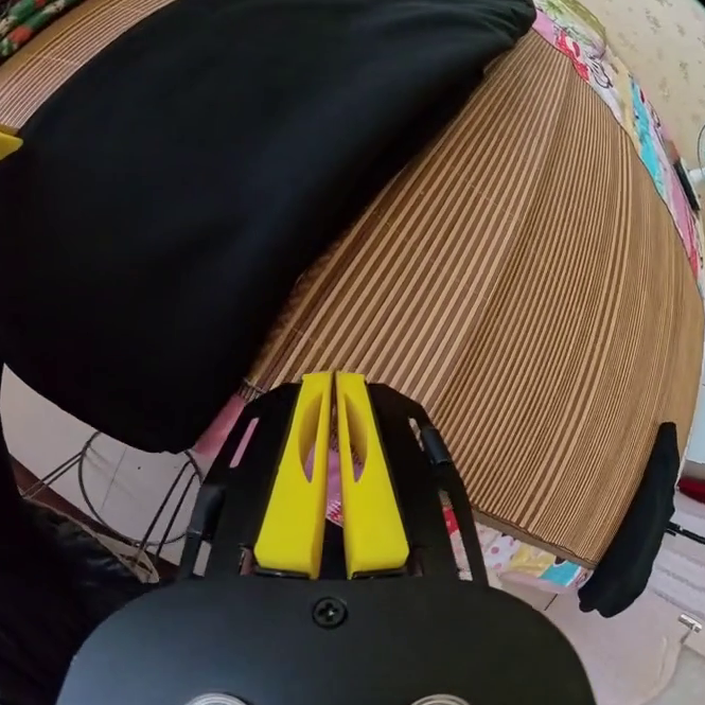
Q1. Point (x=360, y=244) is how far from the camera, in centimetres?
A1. About 16.6cm.

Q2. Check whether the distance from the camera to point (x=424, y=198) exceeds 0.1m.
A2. yes

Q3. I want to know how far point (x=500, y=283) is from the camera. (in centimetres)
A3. Depth: 19.0cm.

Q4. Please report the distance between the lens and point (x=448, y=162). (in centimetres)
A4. Somewhere near 18.4cm.

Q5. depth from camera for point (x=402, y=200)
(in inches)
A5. I'd estimate 6.8in.

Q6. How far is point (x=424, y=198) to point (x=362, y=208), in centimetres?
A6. About 4.4cm apart.

